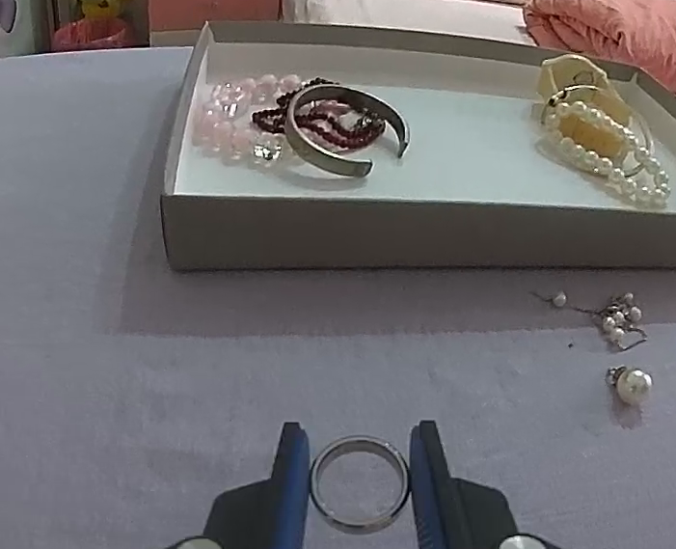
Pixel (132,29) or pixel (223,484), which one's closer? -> pixel (223,484)
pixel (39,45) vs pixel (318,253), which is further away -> pixel (39,45)
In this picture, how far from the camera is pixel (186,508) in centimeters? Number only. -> 15.4
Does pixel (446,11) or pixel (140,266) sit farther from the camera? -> pixel (446,11)
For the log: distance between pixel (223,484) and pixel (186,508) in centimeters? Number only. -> 1.3
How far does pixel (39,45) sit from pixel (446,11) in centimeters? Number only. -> 141.4
